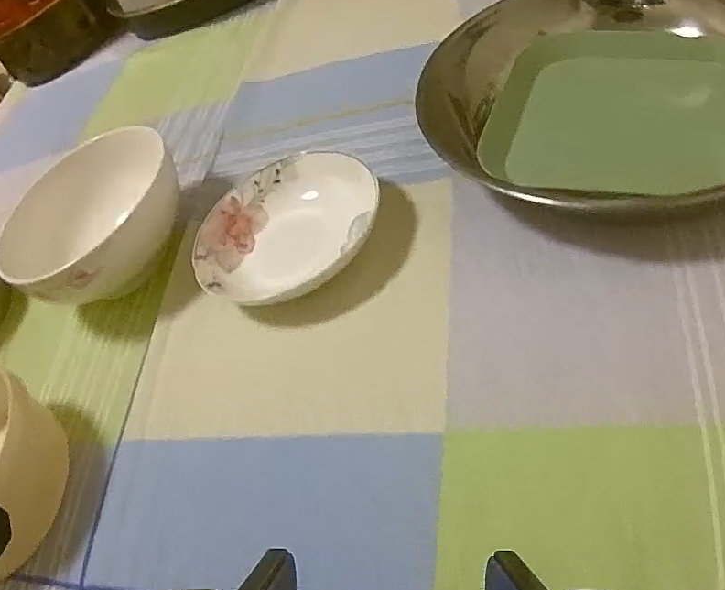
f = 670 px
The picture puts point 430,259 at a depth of 31.9 centimeters.
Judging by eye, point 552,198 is 27.2 centimeters from the camera.
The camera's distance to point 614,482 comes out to 22.1 centimeters.
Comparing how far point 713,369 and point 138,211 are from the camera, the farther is point 138,211.
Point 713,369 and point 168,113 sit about 44.7 centimeters from each other.
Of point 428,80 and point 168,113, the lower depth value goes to point 428,80.
